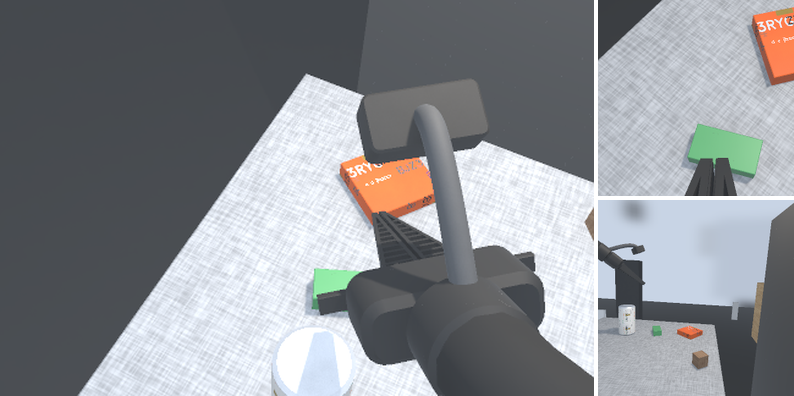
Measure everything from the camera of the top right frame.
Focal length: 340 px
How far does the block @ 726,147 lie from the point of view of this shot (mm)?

319

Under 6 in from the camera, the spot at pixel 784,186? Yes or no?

no

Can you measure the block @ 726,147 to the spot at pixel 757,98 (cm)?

7.2

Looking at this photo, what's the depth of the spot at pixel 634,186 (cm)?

33.6

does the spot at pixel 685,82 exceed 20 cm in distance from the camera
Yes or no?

yes

